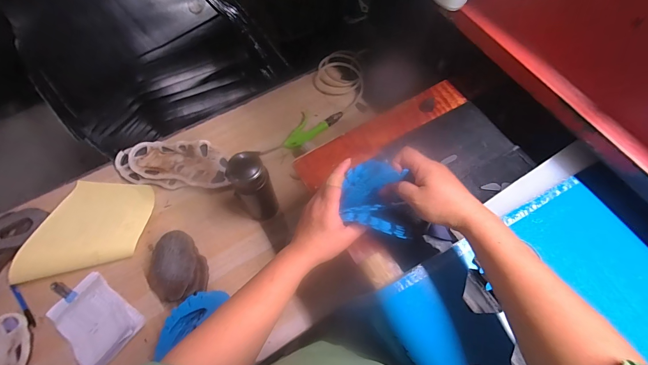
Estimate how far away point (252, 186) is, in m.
0.601
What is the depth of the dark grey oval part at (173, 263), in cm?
63.5
